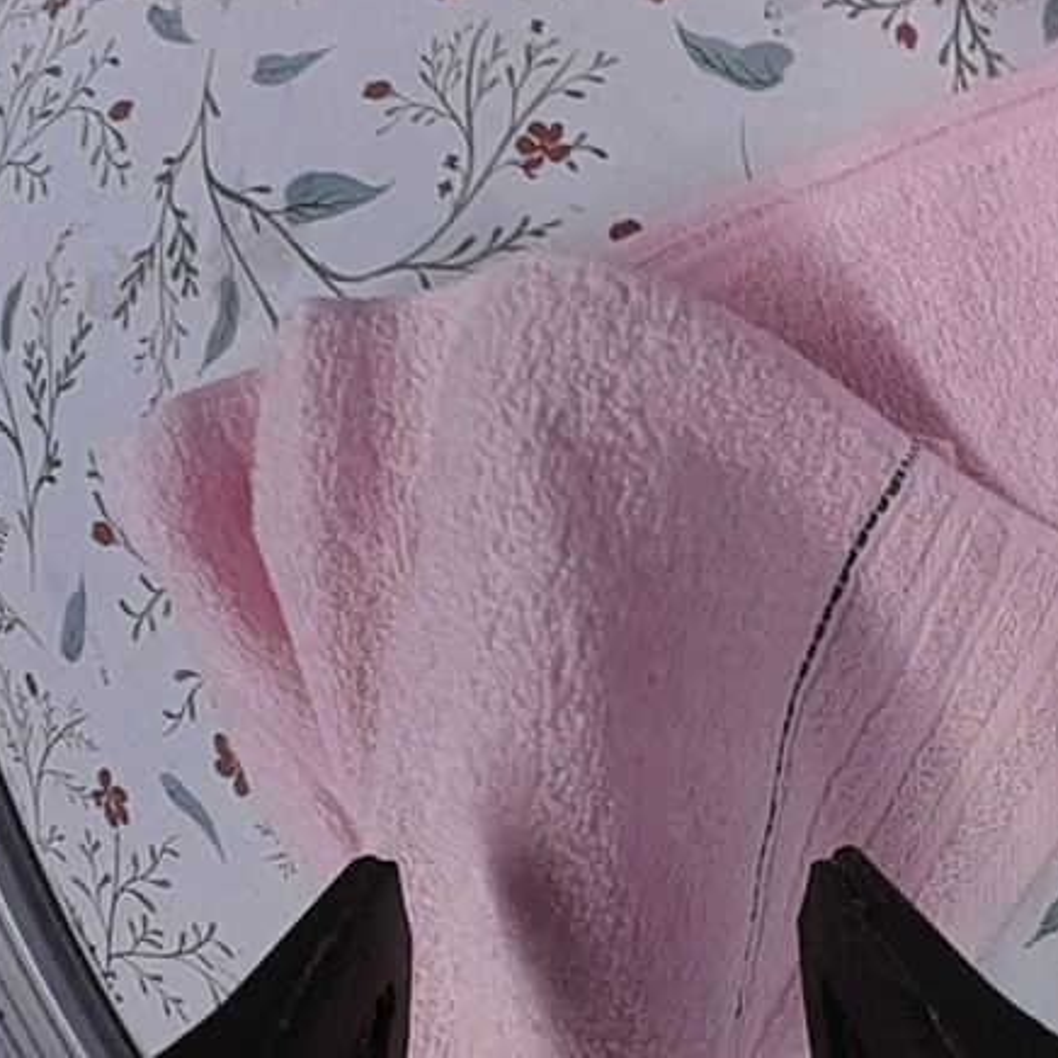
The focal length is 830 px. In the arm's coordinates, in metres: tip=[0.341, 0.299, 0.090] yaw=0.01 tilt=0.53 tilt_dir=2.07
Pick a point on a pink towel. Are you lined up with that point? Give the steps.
Pink towel: at (593, 619)
Spot straight below the gripper: (619, 869)
Error right in the image ~ -0.004 m
Error up in the image ~ 0.033 m
Image right, in the arm's axes = (cos(yaw), sin(yaw)) = (cos(0.01), sin(0.01)) = (1.000, 0.010)
Image up, in the arm's axes = (-sin(yaw), cos(yaw)) = (-0.010, 1.000)
Move = error right * image right + error up * image up = -0.004 * (1.000, 0.010) + 0.033 * (-0.010, 1.000) = (-0.004, 0.033) m
New position = tip + move = (0.341, 0.299) + (-0.004, 0.033) = (0.337, 0.332) m
Distance to move = sqrt((-0.004)**2 + 0.033**2) = 0.033 m
Lined up (within 0.02 m)? 0.033 >= 0.02, so no
